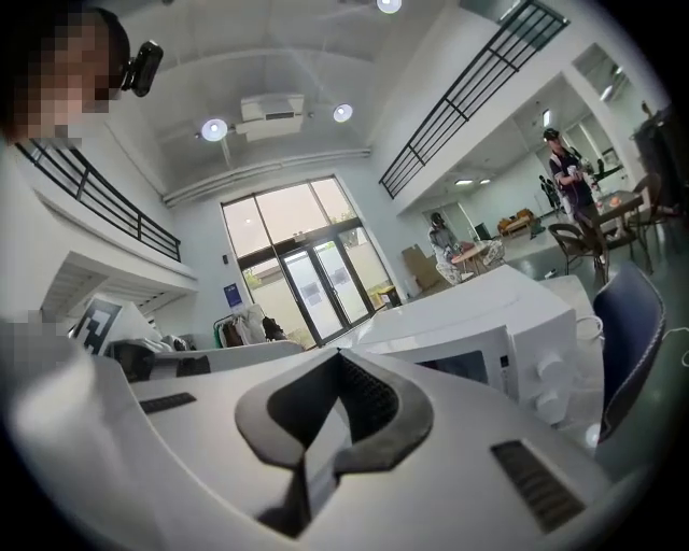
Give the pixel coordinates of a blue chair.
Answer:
[630,323]

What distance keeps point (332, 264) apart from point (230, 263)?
94.34 inches

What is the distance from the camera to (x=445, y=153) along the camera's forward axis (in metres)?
2.73

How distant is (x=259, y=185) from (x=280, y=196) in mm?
617

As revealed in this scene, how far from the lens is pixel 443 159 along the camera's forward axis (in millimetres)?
2846

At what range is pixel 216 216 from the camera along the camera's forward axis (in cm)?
330.2

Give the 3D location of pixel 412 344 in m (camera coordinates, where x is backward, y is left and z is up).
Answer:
(-0.266, -0.124, -0.130)

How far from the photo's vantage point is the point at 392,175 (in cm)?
432.6

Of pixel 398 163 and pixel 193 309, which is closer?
pixel 193 309

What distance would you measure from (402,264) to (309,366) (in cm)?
447.9

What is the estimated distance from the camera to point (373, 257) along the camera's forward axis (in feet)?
14.50

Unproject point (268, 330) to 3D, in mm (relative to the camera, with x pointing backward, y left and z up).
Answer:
(-2830, 1418, -1104)

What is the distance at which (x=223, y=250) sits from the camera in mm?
3224

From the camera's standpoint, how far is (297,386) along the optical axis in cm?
6.9

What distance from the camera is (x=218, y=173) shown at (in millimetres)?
3061

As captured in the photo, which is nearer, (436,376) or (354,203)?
(436,376)

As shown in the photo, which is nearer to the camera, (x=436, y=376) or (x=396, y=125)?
(x=436, y=376)

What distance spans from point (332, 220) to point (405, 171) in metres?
2.44
